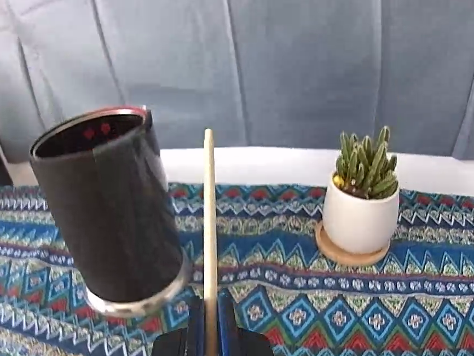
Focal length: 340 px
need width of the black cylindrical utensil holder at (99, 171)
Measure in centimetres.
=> ~9.6 centimetres.
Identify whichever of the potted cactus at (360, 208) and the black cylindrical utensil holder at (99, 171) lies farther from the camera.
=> The potted cactus.
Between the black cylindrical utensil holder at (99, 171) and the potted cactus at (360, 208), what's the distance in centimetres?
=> ~21.9 centimetres.
